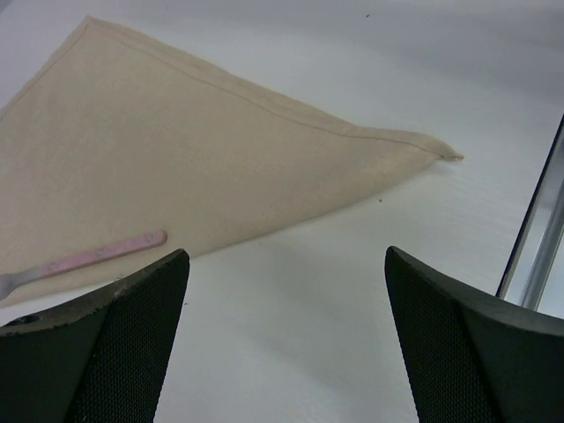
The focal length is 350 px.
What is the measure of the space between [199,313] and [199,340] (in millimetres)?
20

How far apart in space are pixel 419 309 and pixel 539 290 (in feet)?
0.522

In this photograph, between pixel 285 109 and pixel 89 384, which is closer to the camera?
pixel 89 384

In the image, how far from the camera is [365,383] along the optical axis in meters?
0.219

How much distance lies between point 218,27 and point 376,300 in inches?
13.00

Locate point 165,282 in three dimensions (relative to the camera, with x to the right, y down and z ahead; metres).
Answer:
(-0.043, 0.024, 0.123)

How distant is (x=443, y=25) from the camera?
1.024ft

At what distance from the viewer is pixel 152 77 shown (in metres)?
0.371

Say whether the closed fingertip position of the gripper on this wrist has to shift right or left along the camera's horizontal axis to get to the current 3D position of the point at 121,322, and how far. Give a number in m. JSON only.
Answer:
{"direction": "left", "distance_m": 0.042}

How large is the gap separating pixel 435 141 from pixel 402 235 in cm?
8.3

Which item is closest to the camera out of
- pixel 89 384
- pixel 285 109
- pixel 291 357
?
pixel 89 384

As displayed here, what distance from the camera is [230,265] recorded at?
0.270 m

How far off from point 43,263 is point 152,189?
4.63 inches

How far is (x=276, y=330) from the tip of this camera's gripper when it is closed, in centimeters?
11.4

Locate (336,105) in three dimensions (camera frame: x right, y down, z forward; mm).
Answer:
(43, -95, 305)

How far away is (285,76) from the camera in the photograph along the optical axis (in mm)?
331

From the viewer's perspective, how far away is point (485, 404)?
0.241 ft

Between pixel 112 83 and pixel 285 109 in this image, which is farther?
pixel 112 83

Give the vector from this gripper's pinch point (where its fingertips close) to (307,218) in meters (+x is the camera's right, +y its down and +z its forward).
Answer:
(0.018, -0.014, 0.121)

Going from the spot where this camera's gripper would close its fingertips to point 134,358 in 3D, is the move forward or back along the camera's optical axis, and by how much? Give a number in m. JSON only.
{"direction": "back", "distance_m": 0.051}

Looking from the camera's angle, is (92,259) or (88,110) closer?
(92,259)

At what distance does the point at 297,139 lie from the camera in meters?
0.300

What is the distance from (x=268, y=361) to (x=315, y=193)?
129 mm

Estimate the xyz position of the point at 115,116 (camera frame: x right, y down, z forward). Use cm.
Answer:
(-17.9, -10.2, 36.0)

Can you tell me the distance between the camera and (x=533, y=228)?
23.1 cm

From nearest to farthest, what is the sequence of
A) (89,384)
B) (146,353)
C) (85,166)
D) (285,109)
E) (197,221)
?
(89,384) < (146,353) < (197,221) < (285,109) < (85,166)

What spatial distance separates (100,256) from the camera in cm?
29.5
